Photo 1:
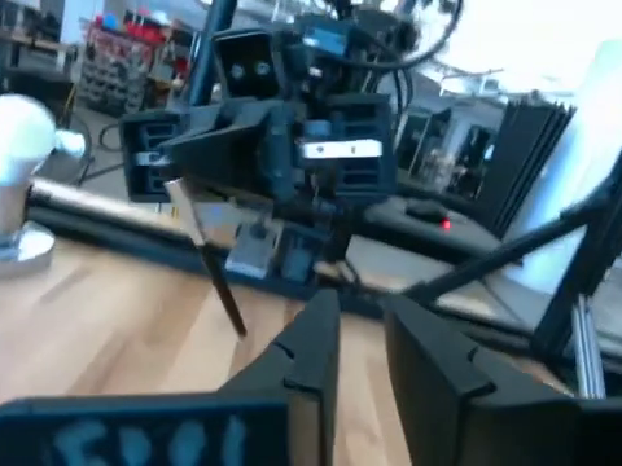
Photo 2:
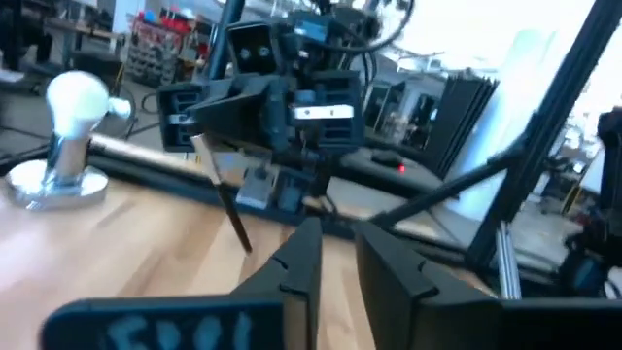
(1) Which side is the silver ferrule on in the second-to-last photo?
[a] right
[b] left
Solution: [b] left
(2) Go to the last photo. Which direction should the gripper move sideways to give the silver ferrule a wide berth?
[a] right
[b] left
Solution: [a] right
